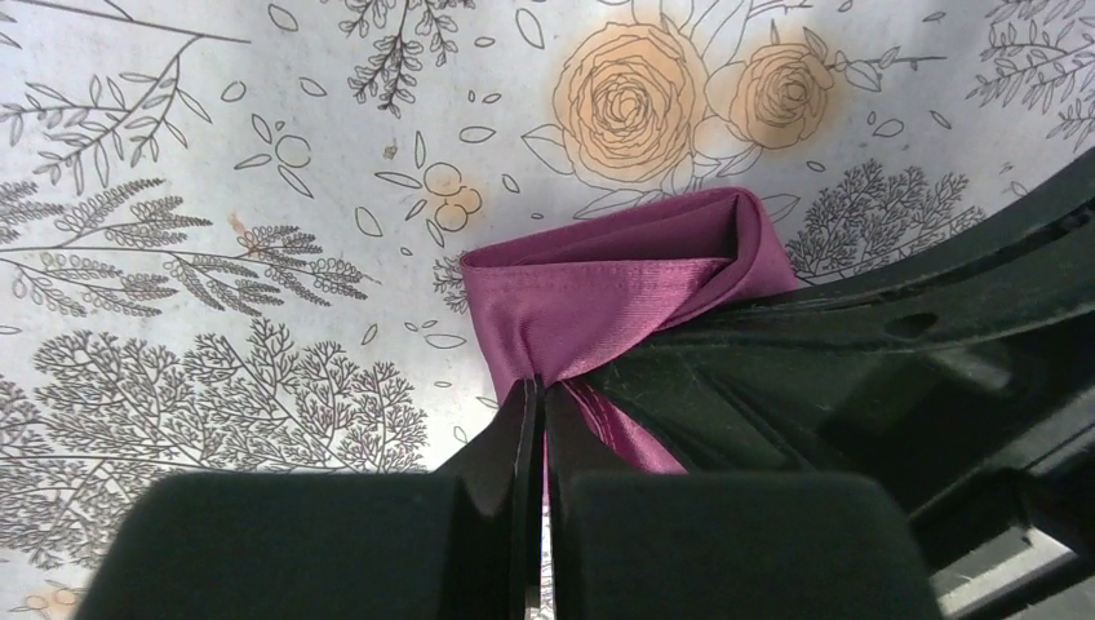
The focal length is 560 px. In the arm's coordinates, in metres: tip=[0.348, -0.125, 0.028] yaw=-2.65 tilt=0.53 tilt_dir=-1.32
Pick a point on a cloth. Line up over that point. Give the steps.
Cloth: at (580, 287)
Spot straight below the gripper: (534, 360)
Offset right in the picture ≈ 0.009 m
Offset up in the picture ≈ 0.028 m
Picture right, in the arm's axes = (cos(yaw), sin(yaw)) = (cos(-2.65), sin(-2.65)) = (-0.882, -0.472)
Picture up, in the arm's axes = (-sin(yaw), cos(yaw)) = (0.472, -0.882)
Move = offset right * picture right + offset up * picture up = 0.009 * (-0.882, -0.472) + 0.028 * (0.472, -0.882) = (0.005, -0.029) m
New position = tip + move = (0.348, -0.125) + (0.005, -0.029) = (0.353, -0.154) m
Distance to move = sqrt(0.005^2 + (-0.029)^2) = 0.029 m
Lined up already (within 0.02 m)? 0.029 >= 0.02, so no
